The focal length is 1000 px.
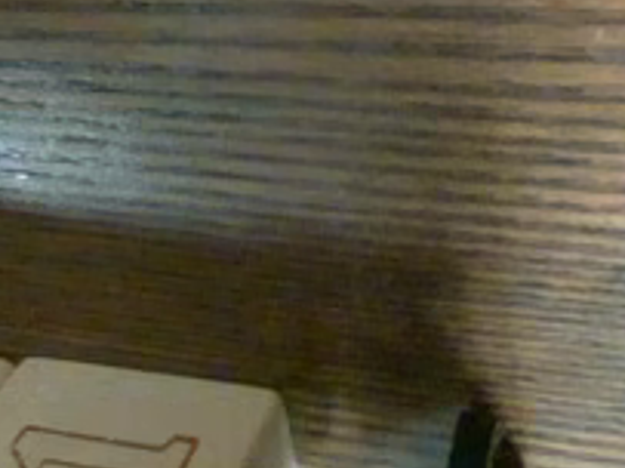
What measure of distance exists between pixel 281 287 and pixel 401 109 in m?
0.02

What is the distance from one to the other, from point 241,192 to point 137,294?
1.8cm

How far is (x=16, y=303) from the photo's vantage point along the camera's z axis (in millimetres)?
105

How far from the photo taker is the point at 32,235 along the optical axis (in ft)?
0.32

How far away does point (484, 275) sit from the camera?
0.08m

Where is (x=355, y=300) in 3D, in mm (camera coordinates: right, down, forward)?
(4, 6, 90)

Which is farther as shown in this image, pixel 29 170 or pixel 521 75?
pixel 29 170

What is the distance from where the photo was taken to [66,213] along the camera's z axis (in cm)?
9.6

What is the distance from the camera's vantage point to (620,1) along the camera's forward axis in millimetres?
68

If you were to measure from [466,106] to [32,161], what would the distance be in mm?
42

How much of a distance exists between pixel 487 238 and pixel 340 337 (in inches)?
0.73

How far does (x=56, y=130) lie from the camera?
90mm

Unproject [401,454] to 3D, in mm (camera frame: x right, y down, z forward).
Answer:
(9, 21, 100)

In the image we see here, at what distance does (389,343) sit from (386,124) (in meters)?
0.02

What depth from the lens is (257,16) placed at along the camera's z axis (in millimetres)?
77

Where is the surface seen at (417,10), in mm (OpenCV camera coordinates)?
(8, -17, 73)

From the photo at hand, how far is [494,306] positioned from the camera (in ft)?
0.28

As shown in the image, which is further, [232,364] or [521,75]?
[232,364]

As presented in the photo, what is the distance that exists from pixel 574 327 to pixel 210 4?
0.04 meters

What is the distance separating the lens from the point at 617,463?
92mm
